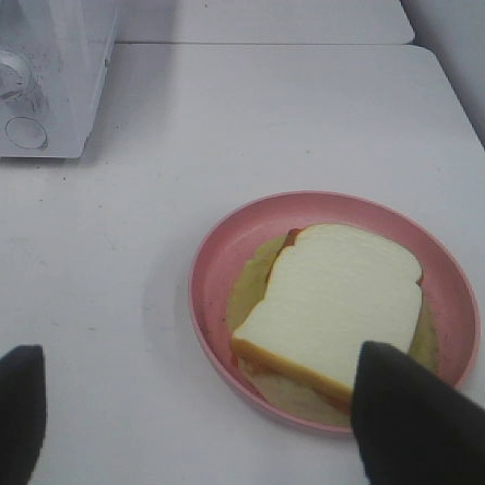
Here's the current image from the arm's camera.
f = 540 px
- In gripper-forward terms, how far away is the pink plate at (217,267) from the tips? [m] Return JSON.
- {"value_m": 0.299}
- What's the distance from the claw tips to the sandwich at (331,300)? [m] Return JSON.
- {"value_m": 0.265}
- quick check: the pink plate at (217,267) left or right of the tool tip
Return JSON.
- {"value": "right"}
